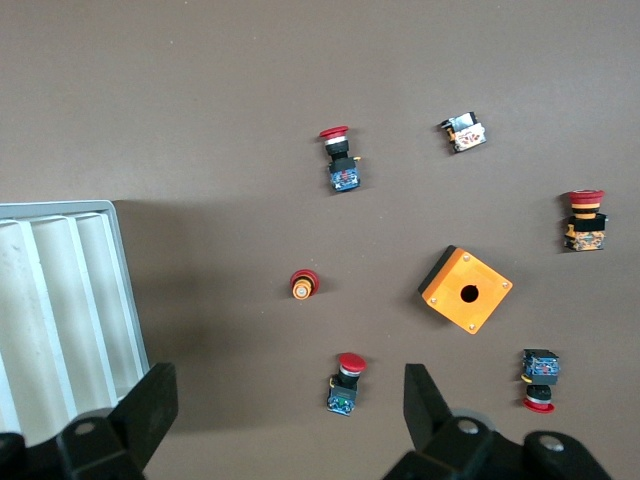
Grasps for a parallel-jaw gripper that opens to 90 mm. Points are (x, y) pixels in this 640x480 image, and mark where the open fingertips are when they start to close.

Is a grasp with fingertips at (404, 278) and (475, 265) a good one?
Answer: No

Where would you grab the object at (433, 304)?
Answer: [[438, 314], [478, 255]]

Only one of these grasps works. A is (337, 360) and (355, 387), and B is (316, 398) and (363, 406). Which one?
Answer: B

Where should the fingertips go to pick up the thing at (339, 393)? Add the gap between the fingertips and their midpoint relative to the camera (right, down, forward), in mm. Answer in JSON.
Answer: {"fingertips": [[323, 374], [364, 385]], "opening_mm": 58, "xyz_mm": [30, 190, 540]}

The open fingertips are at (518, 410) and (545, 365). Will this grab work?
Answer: No

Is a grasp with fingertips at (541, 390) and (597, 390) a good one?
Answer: No

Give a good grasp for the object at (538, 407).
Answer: [[503, 375], [563, 374]]

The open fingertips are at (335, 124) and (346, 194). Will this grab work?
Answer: Yes

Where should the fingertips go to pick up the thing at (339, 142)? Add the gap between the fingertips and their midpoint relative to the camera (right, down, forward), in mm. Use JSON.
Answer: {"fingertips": [[319, 165], [360, 155]], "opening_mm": 54, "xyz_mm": [22, -108, 498]}

